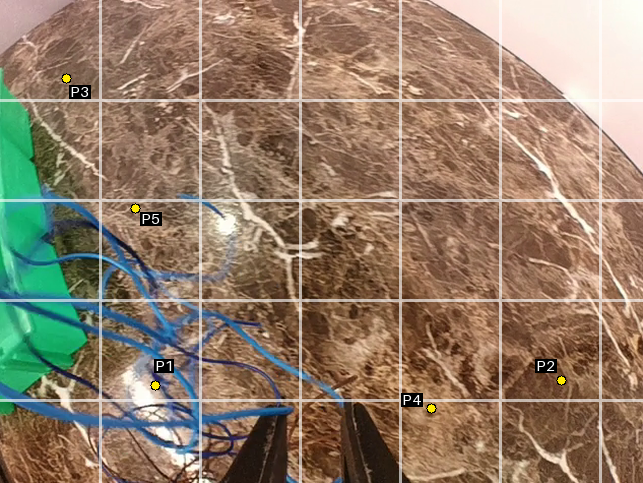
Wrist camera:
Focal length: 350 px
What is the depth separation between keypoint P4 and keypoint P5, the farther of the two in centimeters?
approximately 5.8 centimeters
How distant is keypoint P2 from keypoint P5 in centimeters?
approximately 37.6 centimeters
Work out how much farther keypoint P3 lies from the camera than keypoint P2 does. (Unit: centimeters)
approximately 13.5 centimeters
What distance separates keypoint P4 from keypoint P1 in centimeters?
approximately 19.3 centimeters
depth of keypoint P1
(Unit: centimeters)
approximately 21.5 centimeters
